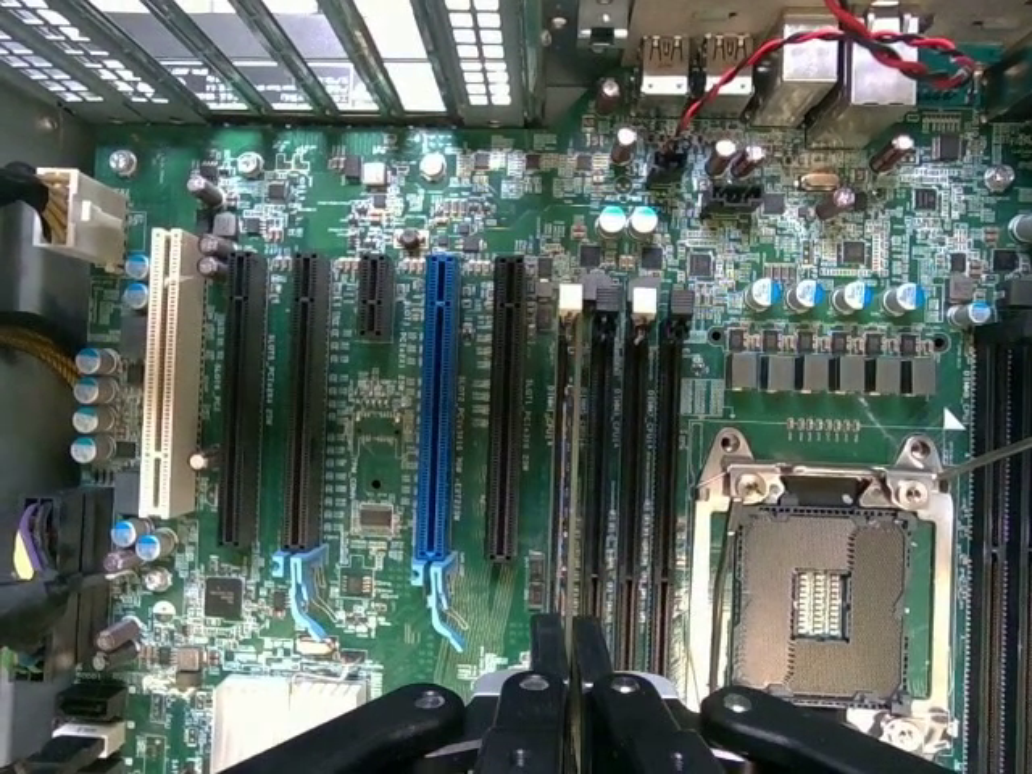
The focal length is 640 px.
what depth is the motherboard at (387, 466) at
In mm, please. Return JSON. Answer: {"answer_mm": 198}
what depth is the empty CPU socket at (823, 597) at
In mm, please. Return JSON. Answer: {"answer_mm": 189}
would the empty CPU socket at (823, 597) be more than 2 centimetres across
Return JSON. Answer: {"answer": true}
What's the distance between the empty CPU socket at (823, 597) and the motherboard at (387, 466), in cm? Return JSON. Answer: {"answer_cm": 13.8}
